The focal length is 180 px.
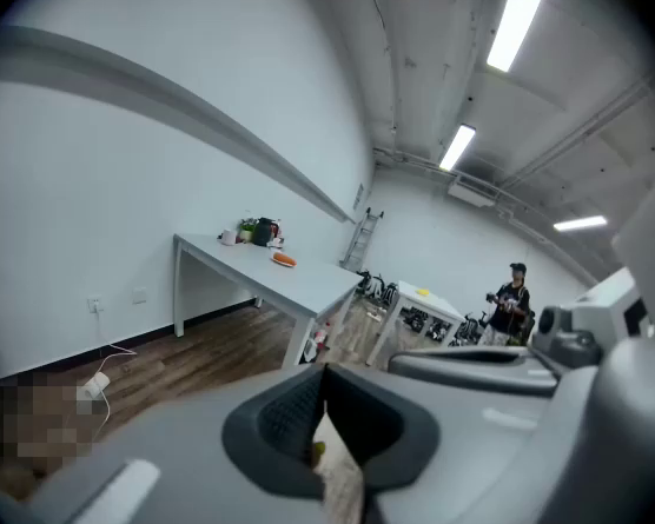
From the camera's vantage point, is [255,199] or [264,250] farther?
[255,199]

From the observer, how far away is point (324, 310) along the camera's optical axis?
62.5 cm

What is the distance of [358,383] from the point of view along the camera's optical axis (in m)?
0.075

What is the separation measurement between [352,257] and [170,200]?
385.9 centimetres

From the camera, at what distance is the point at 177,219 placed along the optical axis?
2.729 feet

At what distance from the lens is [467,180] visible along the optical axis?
2911mm

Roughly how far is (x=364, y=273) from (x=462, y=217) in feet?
8.825

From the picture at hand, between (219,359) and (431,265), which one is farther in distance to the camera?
(431,265)

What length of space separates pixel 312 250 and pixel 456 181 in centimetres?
313.1

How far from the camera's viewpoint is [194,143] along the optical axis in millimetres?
754

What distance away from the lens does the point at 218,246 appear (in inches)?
35.46

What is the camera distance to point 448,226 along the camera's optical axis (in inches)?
145.73

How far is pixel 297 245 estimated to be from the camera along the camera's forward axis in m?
2.298

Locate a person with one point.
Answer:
(513, 304)

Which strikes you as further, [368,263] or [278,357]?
[368,263]

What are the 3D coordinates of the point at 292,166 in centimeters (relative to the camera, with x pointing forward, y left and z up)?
(146.9, 29.8, 85.1)

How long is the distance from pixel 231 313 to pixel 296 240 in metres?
1.178

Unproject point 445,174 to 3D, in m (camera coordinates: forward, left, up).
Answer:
(3.224, -2.488, 1.860)
